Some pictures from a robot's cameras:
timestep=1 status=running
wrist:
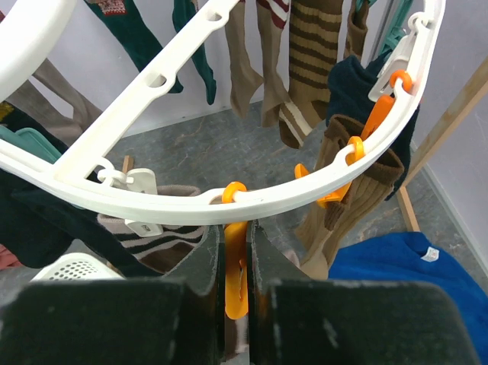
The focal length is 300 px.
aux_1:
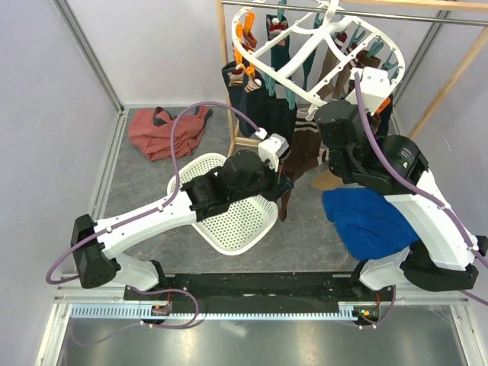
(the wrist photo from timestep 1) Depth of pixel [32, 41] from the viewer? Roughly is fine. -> Pixel [32, 41] sits 15 cm from the camera.
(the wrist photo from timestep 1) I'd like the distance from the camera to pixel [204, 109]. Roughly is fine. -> The z-distance from the camera to pixel [204, 109] is 77 cm.
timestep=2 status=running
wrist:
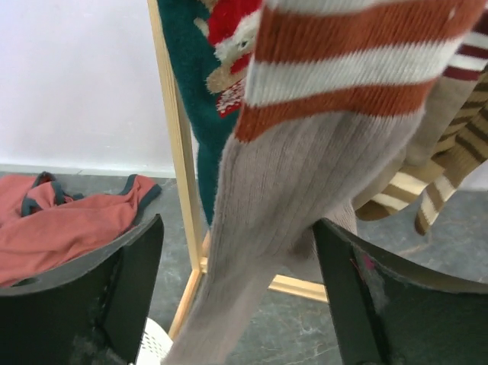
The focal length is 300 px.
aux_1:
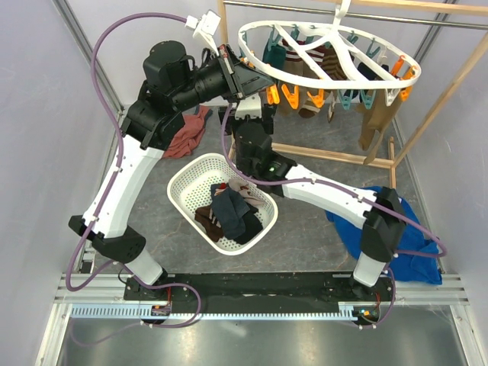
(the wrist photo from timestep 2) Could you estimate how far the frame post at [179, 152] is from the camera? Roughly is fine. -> Looking through the camera, the frame post at [179, 152] is about 29 cm away.
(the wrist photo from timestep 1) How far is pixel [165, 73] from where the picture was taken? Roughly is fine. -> The z-distance from the camera to pixel [165, 73] is 16 cm.
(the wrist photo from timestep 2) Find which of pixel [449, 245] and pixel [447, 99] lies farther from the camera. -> Looking at pixel [449, 245] and pixel [447, 99], the one further back is pixel [449, 245].
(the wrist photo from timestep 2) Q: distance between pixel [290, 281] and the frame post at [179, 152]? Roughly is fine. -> In the real scene, pixel [290, 281] and the frame post at [179, 152] are separated by 27 cm, point to point.
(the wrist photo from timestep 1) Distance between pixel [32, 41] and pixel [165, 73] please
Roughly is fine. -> As the crow flies, pixel [32, 41] to pixel [165, 73] is 7 cm.
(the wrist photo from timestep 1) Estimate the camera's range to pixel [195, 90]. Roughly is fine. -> The camera sees pixel [195, 90] at a depth of 73 cm.
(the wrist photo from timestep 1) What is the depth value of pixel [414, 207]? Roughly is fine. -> The z-distance from the camera to pixel [414, 207] is 60 cm.
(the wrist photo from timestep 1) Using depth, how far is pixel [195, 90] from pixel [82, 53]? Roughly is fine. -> A string stretched from pixel [195, 90] to pixel [82, 53] would measure 25 cm.
